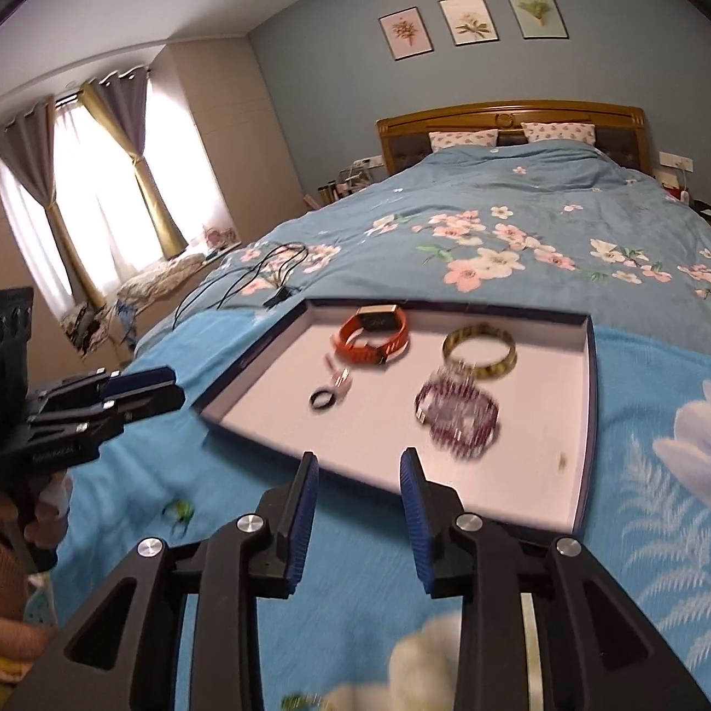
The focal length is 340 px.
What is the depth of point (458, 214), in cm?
73.6
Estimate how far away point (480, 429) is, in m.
0.202
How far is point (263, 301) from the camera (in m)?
0.783
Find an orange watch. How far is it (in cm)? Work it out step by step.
Position in the image: (372, 319)
Opposite edges: (331, 339), (408, 332)
Size in the image = √((408 - 331)² + (339 - 332)²) = 77 px
True size ≈ 7.2 cm
Distance from the camera = focal length · true size / size in the image = 340 · 7.2 / 77 = 31.8 cm
